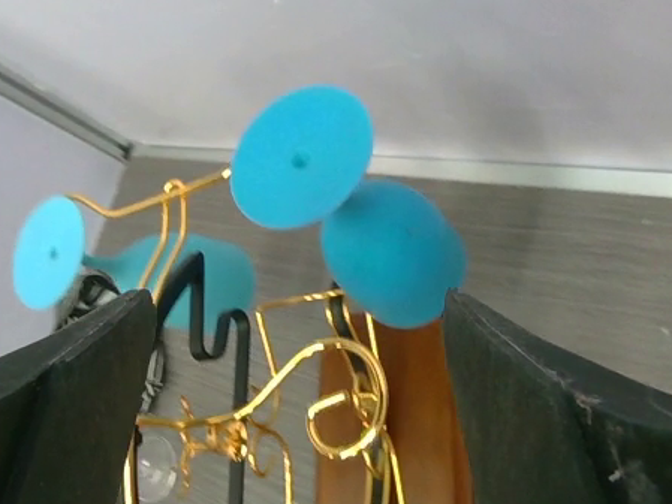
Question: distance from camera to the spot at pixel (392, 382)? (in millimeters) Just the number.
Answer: 505

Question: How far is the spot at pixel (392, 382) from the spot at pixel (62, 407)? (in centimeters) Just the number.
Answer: 43.0

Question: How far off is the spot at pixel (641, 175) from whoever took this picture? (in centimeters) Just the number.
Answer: 47.6

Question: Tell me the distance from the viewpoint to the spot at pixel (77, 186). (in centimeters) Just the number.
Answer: 83.1

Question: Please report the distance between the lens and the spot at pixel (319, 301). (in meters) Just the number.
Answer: 0.588

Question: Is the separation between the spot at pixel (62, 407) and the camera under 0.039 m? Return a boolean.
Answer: False

